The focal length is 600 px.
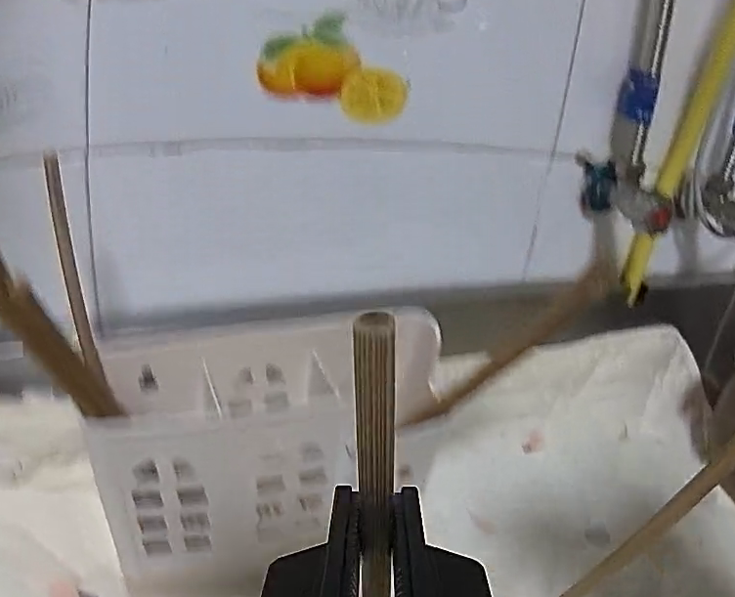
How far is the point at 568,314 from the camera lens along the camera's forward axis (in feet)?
0.840

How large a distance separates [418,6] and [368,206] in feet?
0.459

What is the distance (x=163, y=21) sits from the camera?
299 mm

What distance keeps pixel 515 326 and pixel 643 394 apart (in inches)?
6.88

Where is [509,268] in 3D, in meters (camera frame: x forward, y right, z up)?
(0.483, 0.116, 0.026)

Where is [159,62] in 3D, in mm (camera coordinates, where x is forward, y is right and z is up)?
(310, -117, 136)

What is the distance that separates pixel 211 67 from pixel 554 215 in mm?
293

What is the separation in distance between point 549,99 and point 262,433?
31.9 centimetres

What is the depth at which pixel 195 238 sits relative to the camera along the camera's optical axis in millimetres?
371

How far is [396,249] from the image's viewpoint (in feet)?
1.421

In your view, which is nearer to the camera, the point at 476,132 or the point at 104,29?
the point at 104,29

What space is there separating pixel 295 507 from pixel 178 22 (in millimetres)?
275

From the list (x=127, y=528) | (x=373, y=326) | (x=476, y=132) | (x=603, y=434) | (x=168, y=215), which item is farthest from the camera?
(x=603, y=434)

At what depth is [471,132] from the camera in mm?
409

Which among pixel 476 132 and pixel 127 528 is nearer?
pixel 127 528

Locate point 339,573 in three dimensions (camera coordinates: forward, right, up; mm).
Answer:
(92, -5, -45)

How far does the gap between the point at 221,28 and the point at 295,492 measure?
26.0cm

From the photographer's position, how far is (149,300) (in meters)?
0.376

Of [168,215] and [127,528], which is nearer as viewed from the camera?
[127,528]

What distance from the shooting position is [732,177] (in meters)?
0.478

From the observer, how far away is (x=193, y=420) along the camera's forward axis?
249mm

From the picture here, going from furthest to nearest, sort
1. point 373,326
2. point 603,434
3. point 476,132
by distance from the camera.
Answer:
point 603,434 > point 476,132 > point 373,326

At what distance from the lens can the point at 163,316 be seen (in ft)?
1.258
